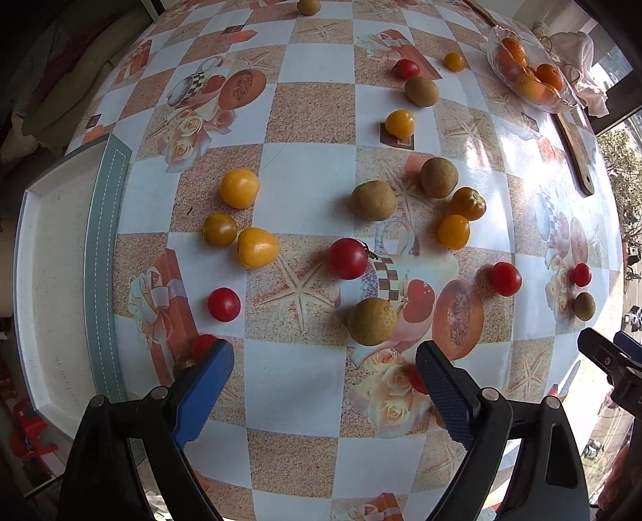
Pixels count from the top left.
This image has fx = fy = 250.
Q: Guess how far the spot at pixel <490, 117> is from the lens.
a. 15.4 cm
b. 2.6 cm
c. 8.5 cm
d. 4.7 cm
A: a
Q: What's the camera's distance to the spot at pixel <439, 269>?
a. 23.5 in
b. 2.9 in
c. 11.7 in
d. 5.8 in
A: d
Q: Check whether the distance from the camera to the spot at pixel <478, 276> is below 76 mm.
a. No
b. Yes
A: a
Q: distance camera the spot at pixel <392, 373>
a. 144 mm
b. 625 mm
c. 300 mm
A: a
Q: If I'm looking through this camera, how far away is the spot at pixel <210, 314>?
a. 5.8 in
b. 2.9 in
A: a
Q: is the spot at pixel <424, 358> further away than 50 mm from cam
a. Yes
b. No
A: a
